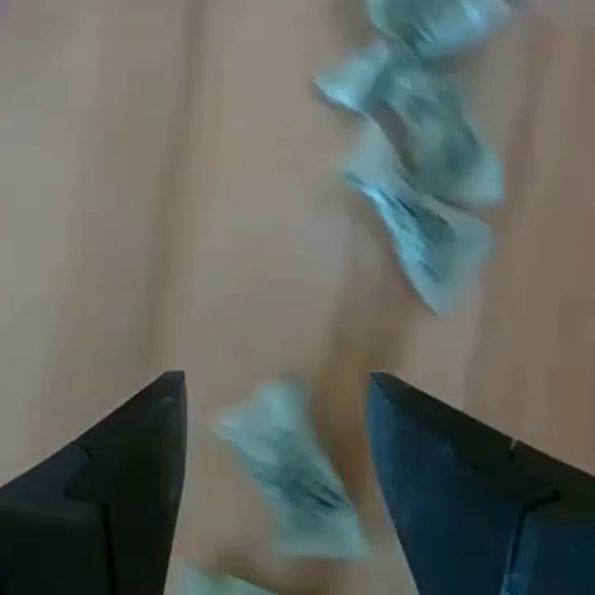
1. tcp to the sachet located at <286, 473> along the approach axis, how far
I'd say 3.8 cm.
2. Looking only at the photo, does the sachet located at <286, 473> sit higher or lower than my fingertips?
The sachet located at <286, 473> is lower in the photo.
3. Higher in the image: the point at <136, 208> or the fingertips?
The point at <136, 208> is higher in the image.
